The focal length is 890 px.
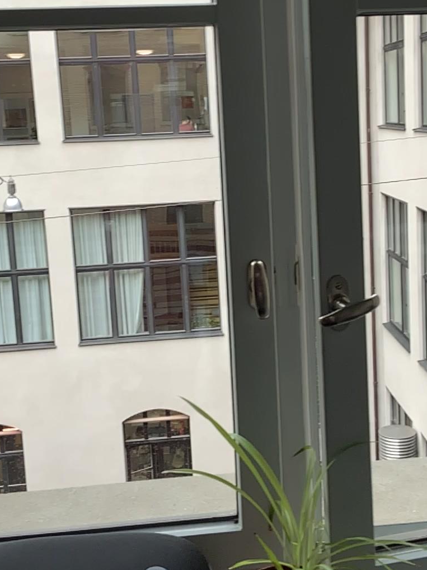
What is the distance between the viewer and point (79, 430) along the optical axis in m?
2.66

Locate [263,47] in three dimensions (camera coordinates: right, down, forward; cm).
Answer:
(6, -31, 114)

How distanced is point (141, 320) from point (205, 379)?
0.26m

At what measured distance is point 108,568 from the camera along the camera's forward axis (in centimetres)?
109

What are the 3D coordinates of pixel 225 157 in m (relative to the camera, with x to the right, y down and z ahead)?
(0.02, -0.16, 1.14)

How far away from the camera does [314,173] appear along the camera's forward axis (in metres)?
1.04

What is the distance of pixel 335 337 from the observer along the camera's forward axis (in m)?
1.07

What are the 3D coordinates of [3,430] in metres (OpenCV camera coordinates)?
(-0.57, 0.39, 2.51)

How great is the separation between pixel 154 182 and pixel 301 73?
4.23 feet

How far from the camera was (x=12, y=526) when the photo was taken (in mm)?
1318

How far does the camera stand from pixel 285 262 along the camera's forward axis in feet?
3.92

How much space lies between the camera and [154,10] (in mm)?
1163

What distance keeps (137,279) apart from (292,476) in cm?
149

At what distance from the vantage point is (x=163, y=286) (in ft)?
8.86

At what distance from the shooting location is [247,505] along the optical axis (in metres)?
1.21
